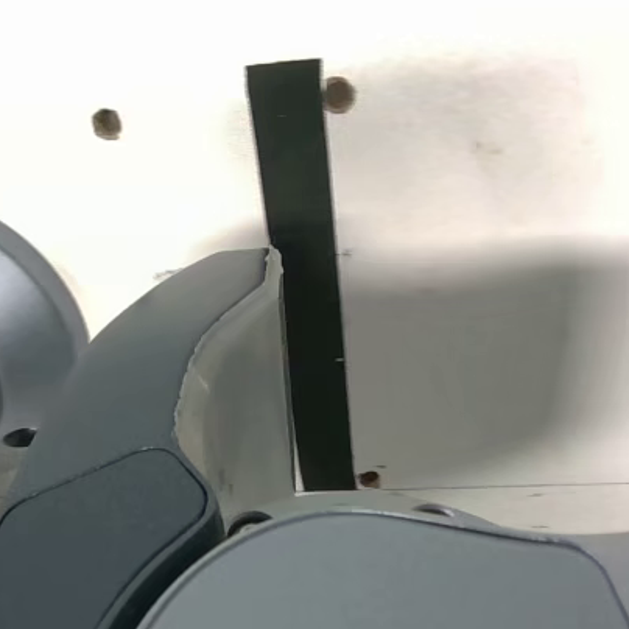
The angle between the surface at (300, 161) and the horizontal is 0 degrees.
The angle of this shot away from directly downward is 28 degrees.
